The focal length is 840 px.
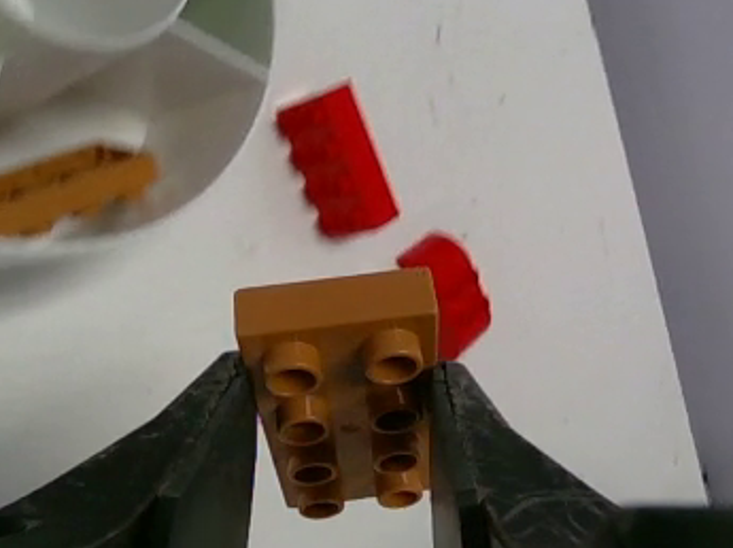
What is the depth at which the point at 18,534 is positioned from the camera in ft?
0.232

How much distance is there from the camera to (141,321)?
0.317 m

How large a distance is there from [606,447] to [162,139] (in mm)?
378

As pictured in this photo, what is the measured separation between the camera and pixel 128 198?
0.249 m

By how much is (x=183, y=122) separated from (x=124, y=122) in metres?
0.033

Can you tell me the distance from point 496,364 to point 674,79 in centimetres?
27.3

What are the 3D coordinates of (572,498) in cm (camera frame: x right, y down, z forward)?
(2.1, 2.2, 8.3)

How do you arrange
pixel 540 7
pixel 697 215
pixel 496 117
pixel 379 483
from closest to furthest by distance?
pixel 379 483, pixel 496 117, pixel 540 7, pixel 697 215

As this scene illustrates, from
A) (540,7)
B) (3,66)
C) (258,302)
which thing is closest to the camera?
(258,302)

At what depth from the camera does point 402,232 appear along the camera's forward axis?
0.419 meters

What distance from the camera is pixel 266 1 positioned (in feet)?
0.840

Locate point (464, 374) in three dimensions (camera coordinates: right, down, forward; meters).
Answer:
(0.016, 0.016, 0.135)

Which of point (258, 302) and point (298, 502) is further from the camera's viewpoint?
point (298, 502)

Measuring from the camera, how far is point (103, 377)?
30.5 cm

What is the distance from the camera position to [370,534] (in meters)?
0.388

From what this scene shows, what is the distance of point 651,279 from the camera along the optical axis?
593 mm

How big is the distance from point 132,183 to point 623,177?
41.4 centimetres

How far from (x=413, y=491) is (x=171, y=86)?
0.151 m

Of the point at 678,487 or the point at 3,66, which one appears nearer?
the point at 3,66

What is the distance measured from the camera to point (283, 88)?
1.229 feet

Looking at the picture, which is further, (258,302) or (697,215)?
(697,215)

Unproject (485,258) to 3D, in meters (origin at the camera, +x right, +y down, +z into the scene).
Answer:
(0.066, -0.009, 0.464)

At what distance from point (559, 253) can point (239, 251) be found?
23.9cm
